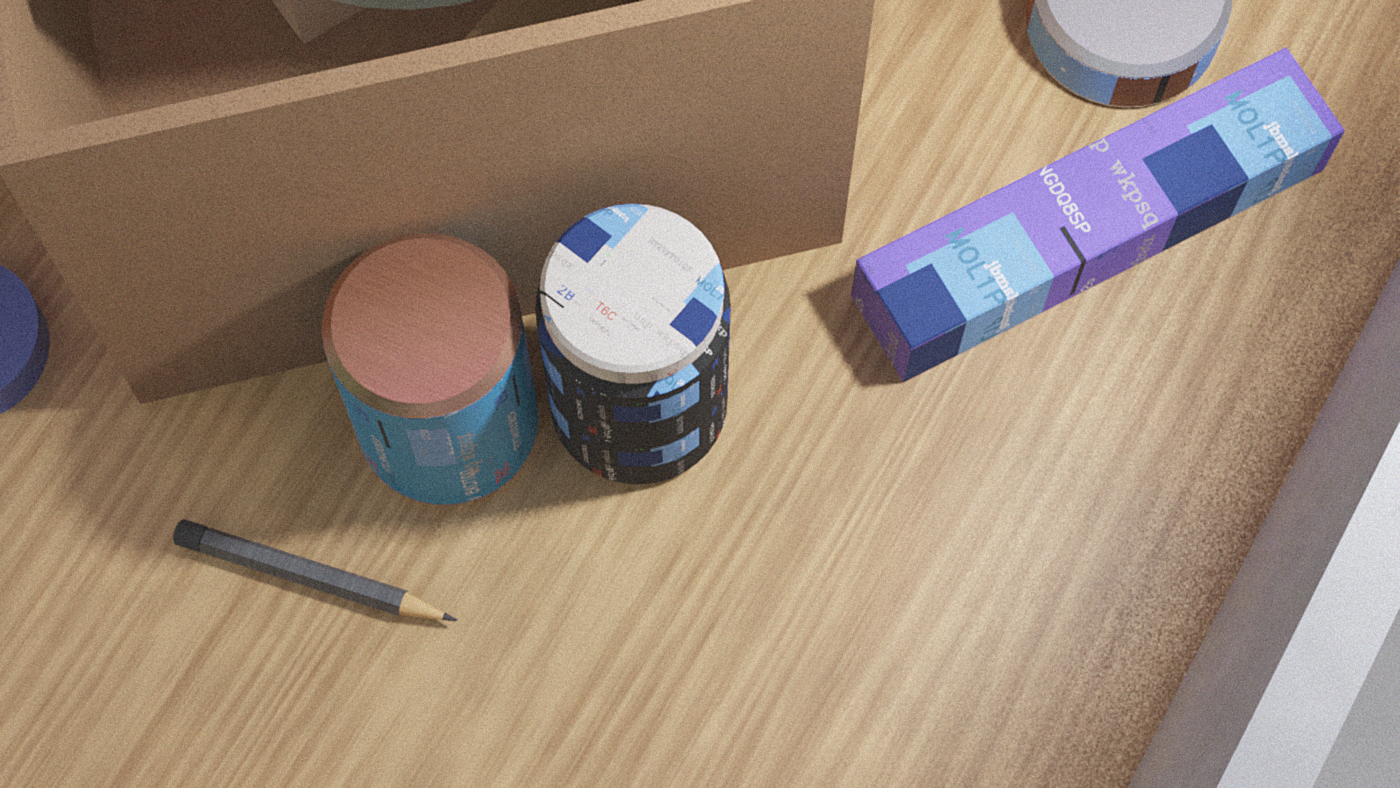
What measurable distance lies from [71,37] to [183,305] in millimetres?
140

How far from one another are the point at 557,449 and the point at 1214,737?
385mm

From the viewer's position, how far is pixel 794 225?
993 mm

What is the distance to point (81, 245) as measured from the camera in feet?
2.81

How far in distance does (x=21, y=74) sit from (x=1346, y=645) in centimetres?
48.9

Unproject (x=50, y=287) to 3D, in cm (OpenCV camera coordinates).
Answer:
(-27.3, -4.5, 101.4)

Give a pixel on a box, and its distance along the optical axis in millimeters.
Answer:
[1094,213], 985 millimeters

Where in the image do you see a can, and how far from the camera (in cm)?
[433,367], 88.3 cm

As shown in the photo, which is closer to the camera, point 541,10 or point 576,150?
point 576,150

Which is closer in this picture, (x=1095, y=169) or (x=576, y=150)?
(x=576, y=150)

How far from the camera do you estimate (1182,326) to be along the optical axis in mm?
1009

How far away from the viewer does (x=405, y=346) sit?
886mm

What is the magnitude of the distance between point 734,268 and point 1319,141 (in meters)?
0.25

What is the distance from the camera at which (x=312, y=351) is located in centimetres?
98.9

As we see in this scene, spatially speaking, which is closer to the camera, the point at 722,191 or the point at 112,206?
the point at 112,206

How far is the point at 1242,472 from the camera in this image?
986 millimetres

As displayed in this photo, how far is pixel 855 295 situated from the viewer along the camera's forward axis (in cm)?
100.6

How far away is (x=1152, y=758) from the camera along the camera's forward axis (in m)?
0.88

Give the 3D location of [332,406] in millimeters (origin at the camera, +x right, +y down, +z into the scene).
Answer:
(-152, 5, 996)
